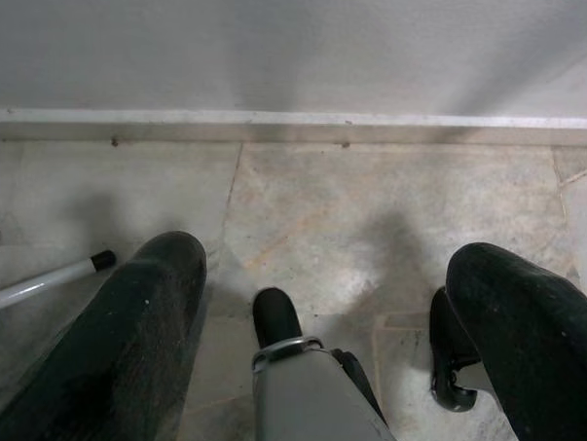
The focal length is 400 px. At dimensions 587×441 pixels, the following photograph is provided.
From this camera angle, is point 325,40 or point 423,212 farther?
point 423,212

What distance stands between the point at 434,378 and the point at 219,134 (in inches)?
20.73

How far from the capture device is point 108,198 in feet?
2.14

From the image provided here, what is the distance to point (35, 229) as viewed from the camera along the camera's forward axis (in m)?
0.65

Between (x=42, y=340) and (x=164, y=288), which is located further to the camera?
(x=42, y=340)

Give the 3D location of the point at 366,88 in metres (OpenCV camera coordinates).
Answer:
(0.095, -0.171, 0.505)

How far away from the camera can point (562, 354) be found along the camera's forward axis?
0.06 meters

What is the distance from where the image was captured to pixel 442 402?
0.62m

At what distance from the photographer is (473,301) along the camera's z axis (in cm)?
8.8

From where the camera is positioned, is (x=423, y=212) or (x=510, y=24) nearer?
(x=510, y=24)

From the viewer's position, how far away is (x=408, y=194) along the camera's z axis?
67.2 centimetres

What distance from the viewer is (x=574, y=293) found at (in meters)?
0.07

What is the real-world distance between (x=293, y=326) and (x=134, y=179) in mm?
354

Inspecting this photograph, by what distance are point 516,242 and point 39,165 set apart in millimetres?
817

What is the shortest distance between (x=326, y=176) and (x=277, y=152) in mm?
92

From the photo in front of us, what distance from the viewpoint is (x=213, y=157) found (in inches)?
26.08

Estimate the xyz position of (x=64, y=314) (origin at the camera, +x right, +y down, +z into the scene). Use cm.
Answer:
(-36.4, 15.0, 63.0)

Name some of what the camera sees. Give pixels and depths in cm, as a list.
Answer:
- stone floor [356,210]: 66.5 cm
